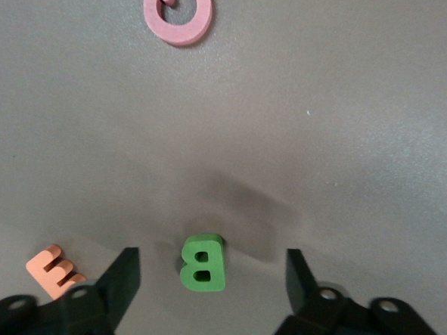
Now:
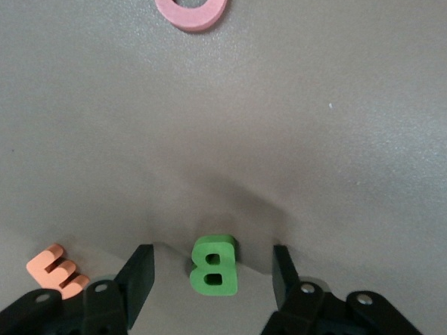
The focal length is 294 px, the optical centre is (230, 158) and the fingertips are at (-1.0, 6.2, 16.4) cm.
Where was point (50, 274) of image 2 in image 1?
[48, 273]
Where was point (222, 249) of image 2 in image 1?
[210, 248]
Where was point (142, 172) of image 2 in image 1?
[135, 175]
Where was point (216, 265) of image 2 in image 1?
[205, 263]
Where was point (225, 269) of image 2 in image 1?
[214, 267]
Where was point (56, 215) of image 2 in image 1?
[54, 217]
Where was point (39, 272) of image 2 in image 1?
[38, 271]
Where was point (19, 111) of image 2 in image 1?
[19, 120]
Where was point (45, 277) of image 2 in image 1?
[44, 276]
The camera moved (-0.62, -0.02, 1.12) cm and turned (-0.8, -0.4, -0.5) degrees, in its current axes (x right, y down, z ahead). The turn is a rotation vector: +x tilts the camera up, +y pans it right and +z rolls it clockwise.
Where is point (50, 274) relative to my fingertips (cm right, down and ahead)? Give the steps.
In image 1: (48, 273)
Lens distortion: small
Without the rotation = (48, 273) rotated by (0.8, 0.4, 0.5) degrees = (51, 266)
Shift in y = 266 - 274 = -8 px, too small to triangulate
Depth by eye ≈ 16.2 cm
Right of the camera ≈ -10.1 cm
Down from the camera ≈ 6.5 cm
From the fingertips = (right, down, depth) - fingertips = (-10.1, 6.5, 16.2) - (-1.0, 6.2, 16.4) = (-9.1, 0.3, -0.2) cm
Would closing now pinch that exact spot? no
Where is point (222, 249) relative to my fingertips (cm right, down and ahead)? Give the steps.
In image 1: (210, 248)
Lens distortion: small
Without the rotation = (210, 248) rotated by (0.8, 0.4, 0.5) degrees = (211, 243)
Shift in x = 211 - 222 = -11 px
Pixels from centre = 211 - 230 = -19 px
Depth = (focal length * move right - pixels from centre * move ahead) / shift = (294 * (-0.62) - (-19) * 1.12) / (-11) = (-182.28 - (-21.28)) / (-11) = -161 / (-11) = 14.6 cm
Right of the camera = (x - centre x) * depth / focal length = (222 - 230) * 14.6 / 294 = -0.4 cm
Down from the camera = (y - centre y) * depth / focal length = (249 - 158) * 14.6 / 294 = 4.5 cm
From the fingertips = (right, down, depth) - fingertips = (-0.4, 4.5, 14.6) - (-1.0, 6.2, 16.4) = (0.6, -1.7, -1.8) cm
Would closing now pinch that exact spot? maybe
